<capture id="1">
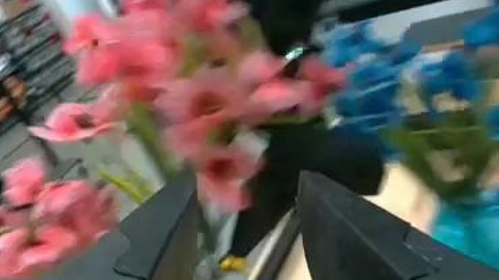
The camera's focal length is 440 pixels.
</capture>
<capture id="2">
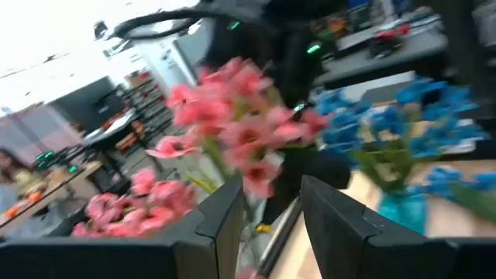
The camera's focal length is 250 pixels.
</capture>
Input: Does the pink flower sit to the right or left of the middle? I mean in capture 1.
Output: Left.
